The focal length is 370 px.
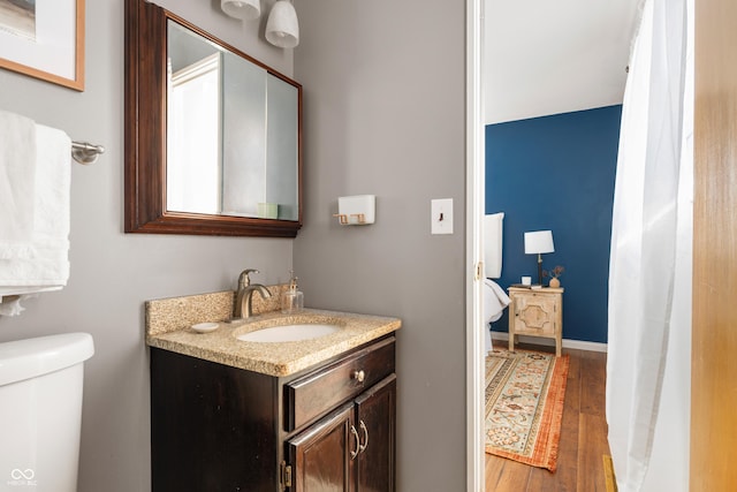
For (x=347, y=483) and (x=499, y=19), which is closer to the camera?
(x=347, y=483)

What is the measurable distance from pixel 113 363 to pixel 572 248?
4079 mm

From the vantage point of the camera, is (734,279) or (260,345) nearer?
(734,279)

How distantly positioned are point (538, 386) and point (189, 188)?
277 cm

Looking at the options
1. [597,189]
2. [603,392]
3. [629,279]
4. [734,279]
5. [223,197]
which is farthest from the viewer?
[597,189]

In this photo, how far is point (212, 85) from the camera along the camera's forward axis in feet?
4.25

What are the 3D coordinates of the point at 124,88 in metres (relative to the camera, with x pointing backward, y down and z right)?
(-1.08, -0.46, -0.71)

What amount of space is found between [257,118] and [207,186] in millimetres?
351

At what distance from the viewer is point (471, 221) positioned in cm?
131

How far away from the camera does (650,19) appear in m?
1.57

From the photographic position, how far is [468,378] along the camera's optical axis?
1.31 meters

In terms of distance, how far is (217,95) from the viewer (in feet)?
4.28

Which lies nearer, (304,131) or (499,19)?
(304,131)

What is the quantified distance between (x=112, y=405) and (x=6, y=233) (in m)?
0.56

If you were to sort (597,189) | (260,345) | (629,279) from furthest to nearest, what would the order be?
(597,189) → (629,279) → (260,345)

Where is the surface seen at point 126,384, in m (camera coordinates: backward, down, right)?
(-1.08, 0.40, -0.71)

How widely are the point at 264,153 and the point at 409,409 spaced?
1.14m

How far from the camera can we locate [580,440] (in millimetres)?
2041

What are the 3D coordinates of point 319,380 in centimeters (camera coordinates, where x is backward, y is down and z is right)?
(-99, 36, -13)

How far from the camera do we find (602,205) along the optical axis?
12.3ft

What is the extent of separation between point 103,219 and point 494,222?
12.8 feet

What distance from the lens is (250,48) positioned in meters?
1.48

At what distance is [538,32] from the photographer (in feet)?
8.23
